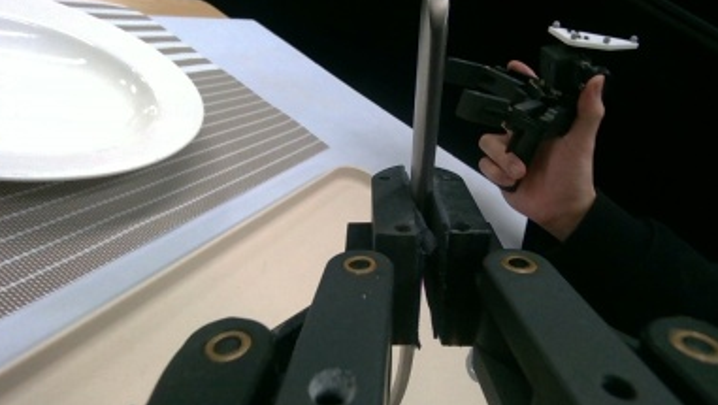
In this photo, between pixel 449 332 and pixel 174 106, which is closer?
pixel 449 332

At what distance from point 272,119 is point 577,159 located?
0.978ft

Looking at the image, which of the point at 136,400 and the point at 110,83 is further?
the point at 110,83

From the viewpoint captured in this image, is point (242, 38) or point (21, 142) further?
point (242, 38)

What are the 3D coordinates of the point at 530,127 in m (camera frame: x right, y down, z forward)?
(0.139, -0.061, 0.326)

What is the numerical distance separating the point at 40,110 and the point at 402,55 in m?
0.988

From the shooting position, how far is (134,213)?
0.250 m

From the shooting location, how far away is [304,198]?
1.083 feet

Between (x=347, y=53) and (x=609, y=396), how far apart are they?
48.75 inches

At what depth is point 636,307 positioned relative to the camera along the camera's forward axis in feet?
1.242

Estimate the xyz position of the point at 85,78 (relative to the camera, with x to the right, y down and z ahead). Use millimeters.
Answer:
(-206, -94, 311)

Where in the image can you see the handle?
(430, 91)

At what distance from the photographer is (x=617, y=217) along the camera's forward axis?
1.272 ft

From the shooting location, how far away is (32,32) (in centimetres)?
30.2

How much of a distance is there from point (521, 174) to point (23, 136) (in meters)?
0.384

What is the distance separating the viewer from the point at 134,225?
0.801 ft

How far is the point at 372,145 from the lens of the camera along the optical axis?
48.1 cm

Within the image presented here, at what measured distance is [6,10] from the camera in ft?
0.964
